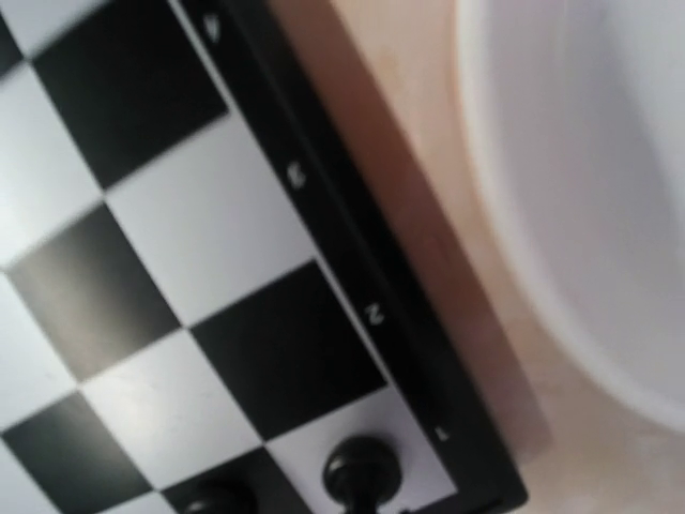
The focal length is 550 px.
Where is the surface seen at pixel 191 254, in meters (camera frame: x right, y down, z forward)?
(-0.029, -0.001, 0.108)

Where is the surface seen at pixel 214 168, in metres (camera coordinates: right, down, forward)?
(-0.024, -0.017, 0.103)

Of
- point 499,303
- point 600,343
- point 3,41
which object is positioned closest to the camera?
point 600,343

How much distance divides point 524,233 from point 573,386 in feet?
0.274

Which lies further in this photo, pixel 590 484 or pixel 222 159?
pixel 590 484

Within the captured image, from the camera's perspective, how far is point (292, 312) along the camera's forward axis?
11.0 cm

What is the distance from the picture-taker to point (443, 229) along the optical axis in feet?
0.396

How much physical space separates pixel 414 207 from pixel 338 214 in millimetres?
23

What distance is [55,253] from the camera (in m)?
0.109

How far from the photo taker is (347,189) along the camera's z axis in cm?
10.4

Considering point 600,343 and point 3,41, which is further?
point 3,41

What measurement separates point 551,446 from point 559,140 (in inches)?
3.31

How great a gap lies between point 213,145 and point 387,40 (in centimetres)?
4.3

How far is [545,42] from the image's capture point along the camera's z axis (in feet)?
0.295

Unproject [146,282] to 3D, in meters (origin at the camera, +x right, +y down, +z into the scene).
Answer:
(-0.040, 0.005, 0.110)

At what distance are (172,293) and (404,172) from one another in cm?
5.5

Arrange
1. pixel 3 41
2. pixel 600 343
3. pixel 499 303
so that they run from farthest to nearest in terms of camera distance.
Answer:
pixel 499 303
pixel 3 41
pixel 600 343

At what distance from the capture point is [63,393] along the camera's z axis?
0.385 ft

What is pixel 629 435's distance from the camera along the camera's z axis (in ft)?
0.438

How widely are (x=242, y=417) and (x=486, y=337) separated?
0.060 meters

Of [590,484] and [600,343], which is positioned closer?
[600,343]

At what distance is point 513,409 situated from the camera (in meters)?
0.132

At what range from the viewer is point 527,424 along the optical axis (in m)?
0.133
